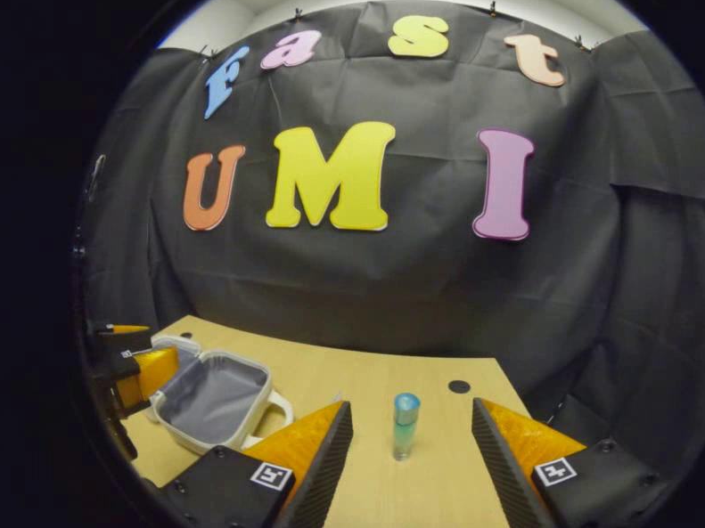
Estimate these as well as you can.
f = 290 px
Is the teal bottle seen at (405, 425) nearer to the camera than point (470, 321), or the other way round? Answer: the teal bottle seen at (405, 425)
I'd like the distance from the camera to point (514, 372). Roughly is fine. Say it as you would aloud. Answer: seven hundred forty-eight millimetres
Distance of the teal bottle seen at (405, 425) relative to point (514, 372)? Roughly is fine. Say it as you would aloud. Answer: five hundred eighty-six millimetres
